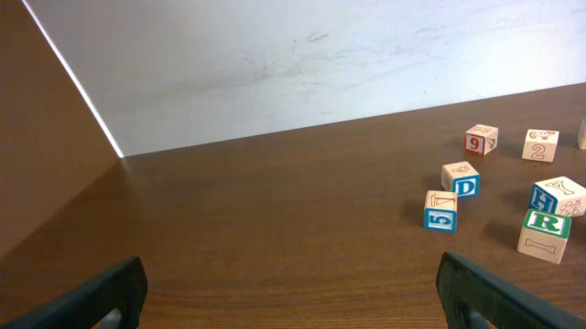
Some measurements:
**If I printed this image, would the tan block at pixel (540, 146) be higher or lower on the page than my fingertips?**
Higher.

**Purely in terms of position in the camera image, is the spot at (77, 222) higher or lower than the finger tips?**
Higher.

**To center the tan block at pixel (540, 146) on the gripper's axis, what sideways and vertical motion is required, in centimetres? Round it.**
Right by 30 cm and down by 7 cm.

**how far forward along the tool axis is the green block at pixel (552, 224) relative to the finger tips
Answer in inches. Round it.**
Roughly 5 in.

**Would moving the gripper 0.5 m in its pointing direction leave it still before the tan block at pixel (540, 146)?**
No.

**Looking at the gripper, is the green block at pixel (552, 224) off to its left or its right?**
Right.

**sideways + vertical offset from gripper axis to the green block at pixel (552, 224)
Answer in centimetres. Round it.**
Right by 22 cm and down by 9 cm.

